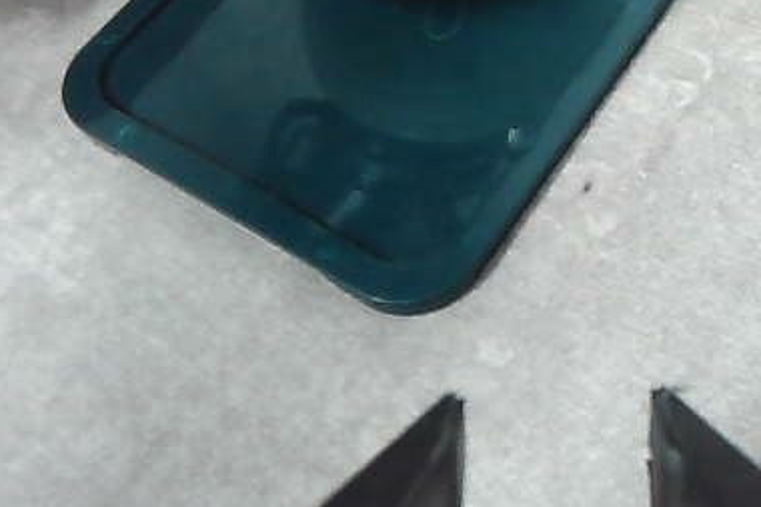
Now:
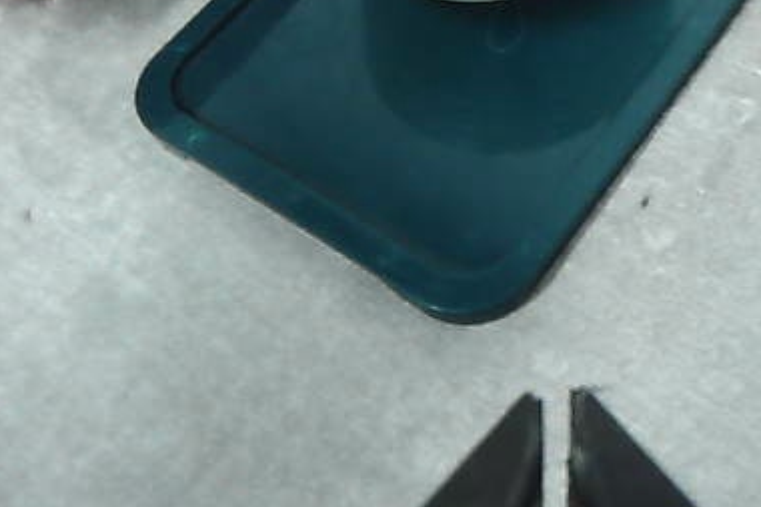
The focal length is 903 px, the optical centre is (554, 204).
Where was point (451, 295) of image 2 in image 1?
[393, 286]
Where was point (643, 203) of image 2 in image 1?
[586, 188]
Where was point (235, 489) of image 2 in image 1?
[174, 490]
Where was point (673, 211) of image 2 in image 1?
[616, 195]
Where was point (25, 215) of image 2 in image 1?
out of view
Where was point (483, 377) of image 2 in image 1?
[427, 368]
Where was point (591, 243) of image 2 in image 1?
[534, 229]
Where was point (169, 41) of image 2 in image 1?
[97, 33]
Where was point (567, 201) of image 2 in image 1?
[509, 188]
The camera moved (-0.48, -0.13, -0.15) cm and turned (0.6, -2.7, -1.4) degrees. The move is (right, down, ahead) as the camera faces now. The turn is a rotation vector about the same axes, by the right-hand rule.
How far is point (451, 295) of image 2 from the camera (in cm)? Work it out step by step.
Match in image 1: (393, 286)
Lens distortion: small
Corrected for the turn = (393, 286) rotated by (-0.6, 2.7, 1.4) degrees = (434, 291)
Shift in x = 434 − 451 = -17 px
Pixels from centre = 434 − 554 = -120 px
Depth = (focal length × move right − pixels from centre × move ahead) / shift = (903 × (-0.48) − (-120) × (-0.15)) / (-17) = (-433.44 − 18) / (-17) = -451.44 / (-17) = 26.6 cm
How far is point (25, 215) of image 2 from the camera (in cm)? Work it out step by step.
Match in image 1: out of view, so can't triangulate
Depth ≈ 30.5 cm
